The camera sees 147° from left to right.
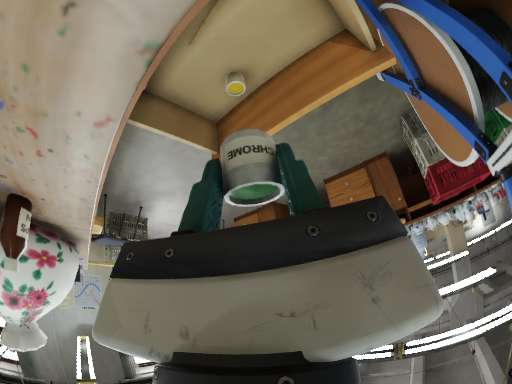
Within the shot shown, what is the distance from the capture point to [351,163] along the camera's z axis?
6.270ft

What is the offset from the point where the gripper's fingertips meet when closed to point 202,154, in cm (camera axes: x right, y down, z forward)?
(-39.5, -25.8, 128.4)

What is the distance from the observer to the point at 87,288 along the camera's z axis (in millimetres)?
2474

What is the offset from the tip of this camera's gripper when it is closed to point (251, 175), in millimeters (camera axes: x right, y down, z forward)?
(2, 13, -28)

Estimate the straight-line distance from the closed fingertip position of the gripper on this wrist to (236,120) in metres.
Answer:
0.38

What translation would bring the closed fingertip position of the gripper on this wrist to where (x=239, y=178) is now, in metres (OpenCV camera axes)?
(-0.005, 0.015, -0.027)

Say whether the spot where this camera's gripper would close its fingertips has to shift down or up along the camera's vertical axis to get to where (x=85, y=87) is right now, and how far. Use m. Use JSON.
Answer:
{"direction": "up", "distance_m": 0.025}

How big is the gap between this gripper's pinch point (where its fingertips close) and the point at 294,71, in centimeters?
35.3

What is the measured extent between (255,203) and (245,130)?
0.189ft

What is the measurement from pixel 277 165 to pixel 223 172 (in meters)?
0.04

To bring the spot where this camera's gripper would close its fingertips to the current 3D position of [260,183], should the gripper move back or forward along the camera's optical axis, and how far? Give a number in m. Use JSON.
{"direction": "back", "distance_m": 0.027}

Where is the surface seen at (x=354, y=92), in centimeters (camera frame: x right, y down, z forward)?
(60.7, -61.3, 101.6)

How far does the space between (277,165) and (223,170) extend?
0.04m

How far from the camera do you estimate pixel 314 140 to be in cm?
146.6

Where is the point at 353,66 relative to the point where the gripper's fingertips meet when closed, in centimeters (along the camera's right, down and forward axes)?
(18.5, -20.9, 13.5)

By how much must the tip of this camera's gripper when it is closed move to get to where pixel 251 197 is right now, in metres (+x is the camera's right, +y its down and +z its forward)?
(0.001, 0.027, 0.005)

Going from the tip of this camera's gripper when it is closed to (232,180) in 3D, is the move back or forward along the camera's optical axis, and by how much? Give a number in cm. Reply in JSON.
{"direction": "back", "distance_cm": 2.4}

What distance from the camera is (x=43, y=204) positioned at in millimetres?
142

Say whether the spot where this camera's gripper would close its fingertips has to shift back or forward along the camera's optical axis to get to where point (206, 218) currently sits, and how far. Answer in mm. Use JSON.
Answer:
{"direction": "back", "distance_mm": 52}

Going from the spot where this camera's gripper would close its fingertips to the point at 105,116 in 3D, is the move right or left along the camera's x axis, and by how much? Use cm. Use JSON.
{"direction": "left", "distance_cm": 7.4}
